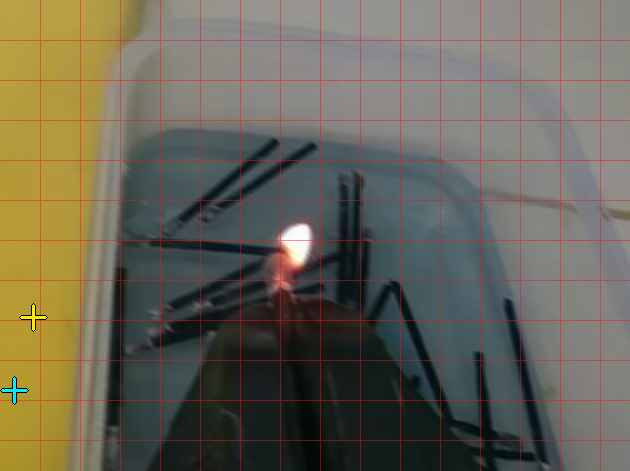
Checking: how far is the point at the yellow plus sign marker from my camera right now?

From the viewpoint of this photo, the point at the yellow plus sign marker is 17.7 cm away.

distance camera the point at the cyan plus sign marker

The distance from the camera to the point at the cyan plus sign marker is 16.6 cm.

